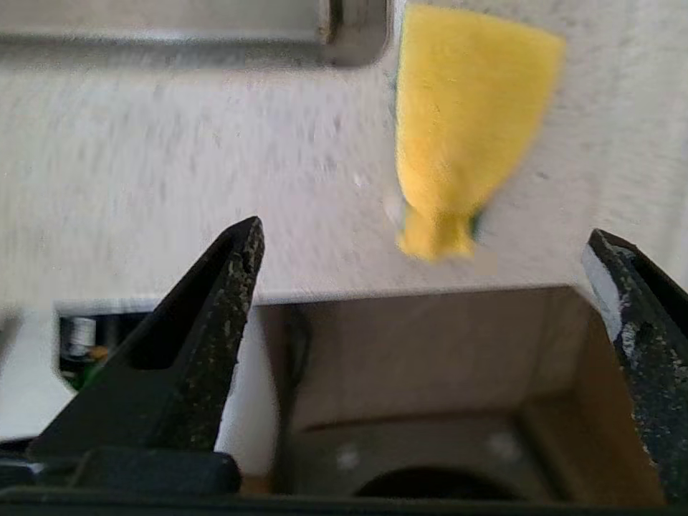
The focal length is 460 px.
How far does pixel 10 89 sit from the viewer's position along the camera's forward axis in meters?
0.202

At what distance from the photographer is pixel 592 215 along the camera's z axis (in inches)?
8.78

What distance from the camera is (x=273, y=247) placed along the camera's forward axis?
22.7 centimetres

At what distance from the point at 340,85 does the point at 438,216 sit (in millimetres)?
72

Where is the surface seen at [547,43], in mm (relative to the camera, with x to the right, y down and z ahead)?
(81, -86, 177)

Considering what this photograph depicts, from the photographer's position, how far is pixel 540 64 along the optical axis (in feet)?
0.594

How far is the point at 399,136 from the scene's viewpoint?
0.194m

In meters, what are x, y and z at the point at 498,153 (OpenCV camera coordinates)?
(0.068, -0.047, 0.199)

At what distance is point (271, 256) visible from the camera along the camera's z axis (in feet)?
0.750

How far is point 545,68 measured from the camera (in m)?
0.182

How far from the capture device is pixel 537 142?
20.8cm
